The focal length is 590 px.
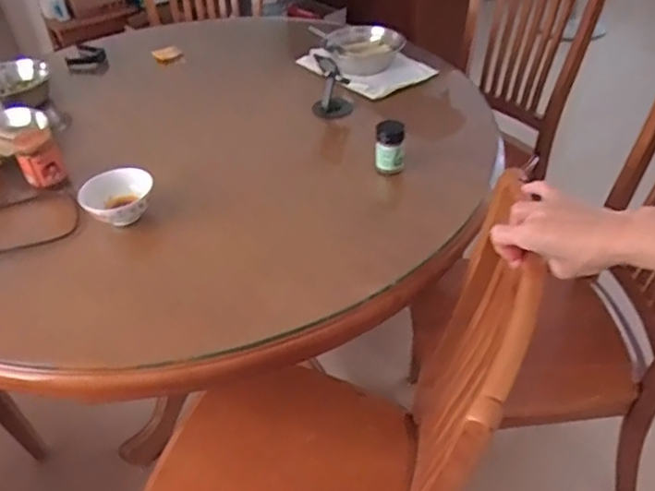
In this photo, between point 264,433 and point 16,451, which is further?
point 16,451

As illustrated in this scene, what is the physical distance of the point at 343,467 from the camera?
3.190ft

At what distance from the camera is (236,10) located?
6.639ft

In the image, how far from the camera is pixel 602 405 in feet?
3.692

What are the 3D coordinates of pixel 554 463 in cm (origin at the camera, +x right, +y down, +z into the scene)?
(43.6, 42.0, 113.3)

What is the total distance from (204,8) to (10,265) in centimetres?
137.3

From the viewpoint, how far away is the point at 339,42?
133.4 cm

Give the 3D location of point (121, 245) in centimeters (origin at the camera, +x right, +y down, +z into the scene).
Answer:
(-34.2, 0.1, 98.0)

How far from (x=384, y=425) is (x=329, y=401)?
10.6cm

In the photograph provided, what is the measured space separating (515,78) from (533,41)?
0.145 meters

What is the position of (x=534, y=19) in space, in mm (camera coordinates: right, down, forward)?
(609, -664, 1737)

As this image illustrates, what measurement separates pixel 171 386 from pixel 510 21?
1464 millimetres

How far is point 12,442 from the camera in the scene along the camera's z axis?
4.617 ft

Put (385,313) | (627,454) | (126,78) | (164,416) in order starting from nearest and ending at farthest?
(385,313) → (627,454) → (164,416) → (126,78)

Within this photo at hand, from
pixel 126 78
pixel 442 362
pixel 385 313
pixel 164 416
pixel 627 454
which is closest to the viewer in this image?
pixel 385 313

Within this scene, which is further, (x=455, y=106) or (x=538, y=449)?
(x=455, y=106)

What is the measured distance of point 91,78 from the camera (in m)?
1.500

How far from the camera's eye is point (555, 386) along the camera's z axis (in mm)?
1129

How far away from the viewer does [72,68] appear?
1.480 m

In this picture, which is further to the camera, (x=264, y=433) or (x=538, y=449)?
(x=538, y=449)

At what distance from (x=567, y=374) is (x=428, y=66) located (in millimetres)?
704

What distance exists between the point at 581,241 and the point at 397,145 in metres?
0.468

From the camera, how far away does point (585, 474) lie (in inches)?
45.75
